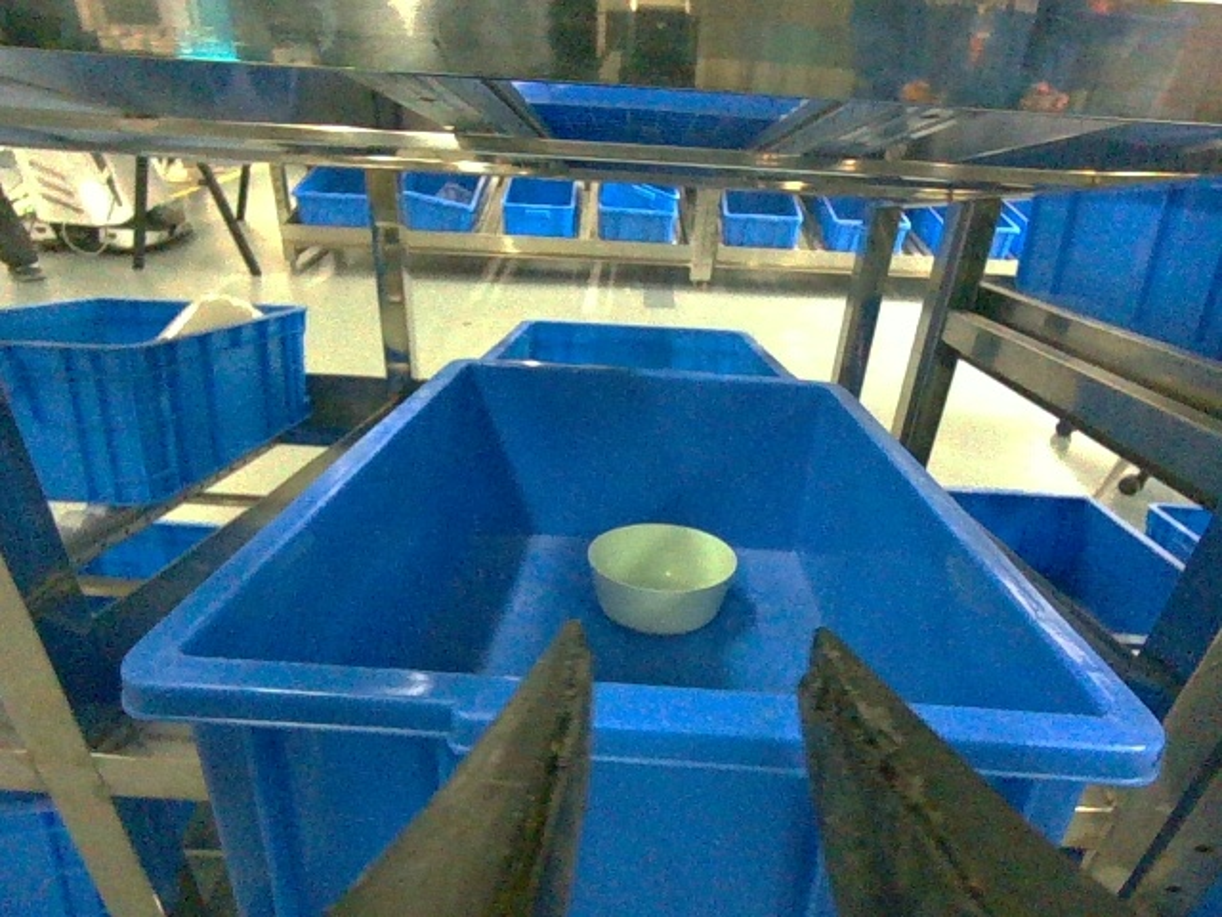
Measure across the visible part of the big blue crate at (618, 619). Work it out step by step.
Real span ≈ 34.6 cm
Opposite edges: (165, 619), (1064, 619)
Span in pixels = 1064 - 165 = 899 px
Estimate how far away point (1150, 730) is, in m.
0.251
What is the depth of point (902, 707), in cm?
8.1
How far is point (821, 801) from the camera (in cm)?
9.0
